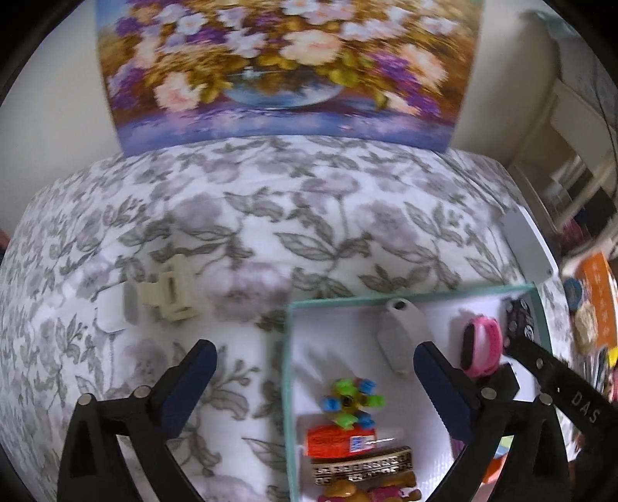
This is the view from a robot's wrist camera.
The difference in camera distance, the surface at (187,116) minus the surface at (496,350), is ten centimetres.
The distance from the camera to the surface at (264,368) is eighteen centimetres.
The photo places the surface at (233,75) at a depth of twenty-three centimetres.
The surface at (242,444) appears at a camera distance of fifteen centimetres.
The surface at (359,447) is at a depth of thirteen centimetres.
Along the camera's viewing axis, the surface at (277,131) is thirty-one centimetres out.
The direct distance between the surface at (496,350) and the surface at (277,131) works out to forty centimetres.
